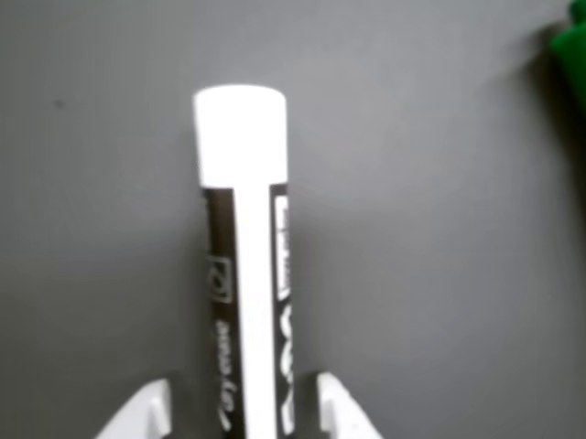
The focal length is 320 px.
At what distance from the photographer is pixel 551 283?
0.266ft

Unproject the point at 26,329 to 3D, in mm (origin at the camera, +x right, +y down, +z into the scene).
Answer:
(-83, 33, 99)

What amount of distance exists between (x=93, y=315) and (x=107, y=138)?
0.052 m

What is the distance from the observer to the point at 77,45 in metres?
0.087

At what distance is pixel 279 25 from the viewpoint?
8.1 centimetres

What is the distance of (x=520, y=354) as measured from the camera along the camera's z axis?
8.5 cm

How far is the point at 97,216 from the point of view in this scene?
0.092 meters

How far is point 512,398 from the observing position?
87 millimetres

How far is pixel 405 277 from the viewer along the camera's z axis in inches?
3.34

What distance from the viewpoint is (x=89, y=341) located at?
0.097 metres

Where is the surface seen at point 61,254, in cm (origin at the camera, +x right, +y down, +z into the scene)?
(-6.8, 0.9, 9.4)

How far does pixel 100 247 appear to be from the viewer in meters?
0.093

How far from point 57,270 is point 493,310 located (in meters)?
0.124

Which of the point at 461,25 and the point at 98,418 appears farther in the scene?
the point at 98,418

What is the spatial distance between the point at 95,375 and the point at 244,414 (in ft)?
0.194

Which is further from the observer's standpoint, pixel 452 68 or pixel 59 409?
pixel 59 409

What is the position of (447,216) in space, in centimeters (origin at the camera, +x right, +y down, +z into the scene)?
(4.0, -0.2, 8.2)

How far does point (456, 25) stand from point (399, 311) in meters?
0.073

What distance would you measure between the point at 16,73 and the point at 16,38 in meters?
0.010

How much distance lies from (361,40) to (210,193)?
0.181ft

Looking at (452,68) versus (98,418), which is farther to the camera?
(98,418)
